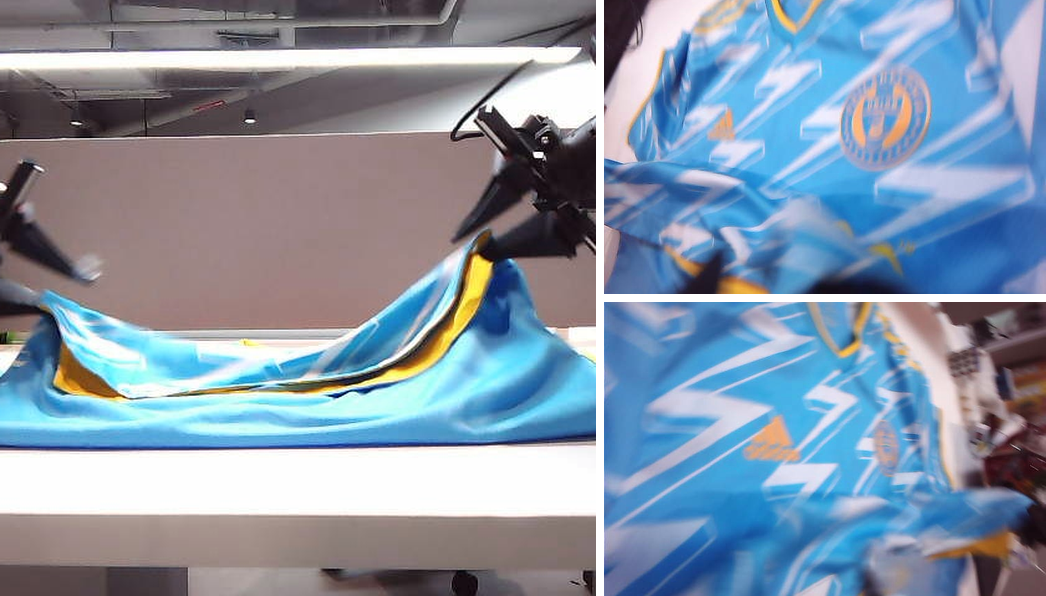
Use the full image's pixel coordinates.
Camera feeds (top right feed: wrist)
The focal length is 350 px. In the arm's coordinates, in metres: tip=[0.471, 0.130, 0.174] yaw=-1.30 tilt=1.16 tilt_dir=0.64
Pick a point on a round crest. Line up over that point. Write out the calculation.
Round crest: pixel (885, 119)
Going straight down, the gripper lands at: (949, 283)
Offset right in the picture ≈ -0.024 m
Offset up in the picture ≈ 0.103 m
Picture right, in the arm's axes = (cos(yaw), sin(yaw)) = (cos(-1.30), sin(-1.30)) = (0.267, -0.964)
Picture up, in the arm's axes = (-sin(yaw), cos(yaw)) = (0.964, 0.267)
Move = offset right * picture right + offset up * picture up = -0.024 * (0.267, -0.964) + 0.103 * (0.964, 0.267) = (0.093, 0.051) m
Target = tip + move = (0.471, 0.130) + (0.093, 0.051) = (0.564, 0.181) m
Distance to move = sqrt(0.093^2 + 0.051^2) = 0.106 m
Lined up already (within 0.02 m)? 0.106 >= 0.02, so no
